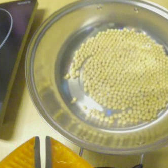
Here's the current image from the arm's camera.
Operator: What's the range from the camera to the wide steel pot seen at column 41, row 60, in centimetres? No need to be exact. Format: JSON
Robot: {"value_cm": 24}
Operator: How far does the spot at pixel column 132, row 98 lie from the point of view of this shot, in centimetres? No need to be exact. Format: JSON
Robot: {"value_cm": 25}
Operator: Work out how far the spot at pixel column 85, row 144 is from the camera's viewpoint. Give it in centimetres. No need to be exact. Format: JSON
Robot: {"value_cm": 18}
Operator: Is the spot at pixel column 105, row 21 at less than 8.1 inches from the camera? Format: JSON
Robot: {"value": false}
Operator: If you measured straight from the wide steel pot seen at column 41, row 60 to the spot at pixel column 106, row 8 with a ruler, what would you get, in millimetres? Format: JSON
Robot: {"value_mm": 157}
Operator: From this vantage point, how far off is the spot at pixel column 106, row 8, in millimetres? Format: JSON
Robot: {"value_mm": 259}
